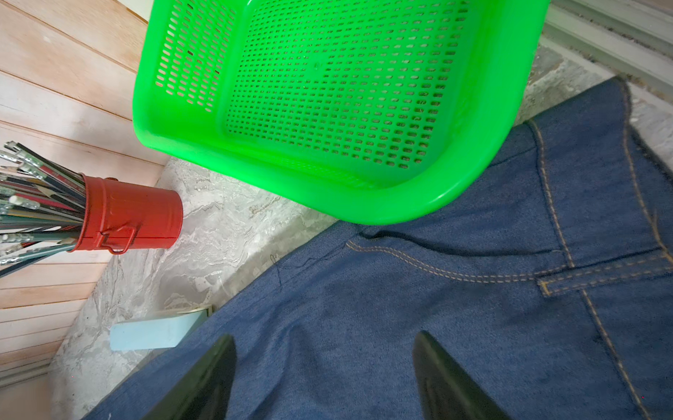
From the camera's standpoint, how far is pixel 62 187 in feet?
0.85

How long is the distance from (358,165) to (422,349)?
17.6cm

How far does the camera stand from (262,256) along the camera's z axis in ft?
0.96

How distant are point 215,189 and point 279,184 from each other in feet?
0.77

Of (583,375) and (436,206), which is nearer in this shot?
(436,206)

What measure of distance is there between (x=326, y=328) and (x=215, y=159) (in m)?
0.17

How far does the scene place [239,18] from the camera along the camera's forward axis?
13.47 inches

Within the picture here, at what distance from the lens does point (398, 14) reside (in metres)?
0.24

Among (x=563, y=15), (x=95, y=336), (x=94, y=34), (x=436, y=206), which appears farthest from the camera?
(x=95, y=336)

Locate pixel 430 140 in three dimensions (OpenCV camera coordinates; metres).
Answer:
(0.079, -0.055, 0.211)

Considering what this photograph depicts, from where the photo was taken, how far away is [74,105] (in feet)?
1.07

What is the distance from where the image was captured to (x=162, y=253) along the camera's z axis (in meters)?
0.40

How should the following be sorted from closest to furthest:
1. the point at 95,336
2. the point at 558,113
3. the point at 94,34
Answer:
the point at 558,113 < the point at 94,34 < the point at 95,336

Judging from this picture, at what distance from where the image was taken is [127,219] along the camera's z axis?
0.32 metres

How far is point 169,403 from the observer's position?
0.06 meters

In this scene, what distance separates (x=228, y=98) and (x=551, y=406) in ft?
1.42

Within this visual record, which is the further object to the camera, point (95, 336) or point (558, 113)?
point (95, 336)

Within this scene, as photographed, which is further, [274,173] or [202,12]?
[202,12]

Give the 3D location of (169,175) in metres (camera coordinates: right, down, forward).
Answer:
(-0.295, -0.057, 0.416)

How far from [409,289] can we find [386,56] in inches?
7.96

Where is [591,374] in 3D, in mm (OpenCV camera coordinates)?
(144, 87, 145)

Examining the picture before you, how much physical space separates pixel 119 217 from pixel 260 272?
0.20 m

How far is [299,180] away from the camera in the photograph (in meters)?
0.16
